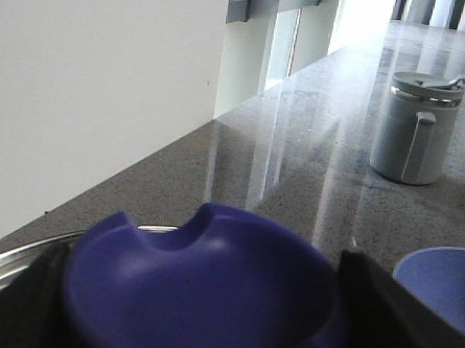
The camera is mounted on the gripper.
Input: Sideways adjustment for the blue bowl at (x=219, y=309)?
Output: Right by 2 millimeters.
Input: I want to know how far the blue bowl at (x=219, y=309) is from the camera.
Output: 102 millimeters.
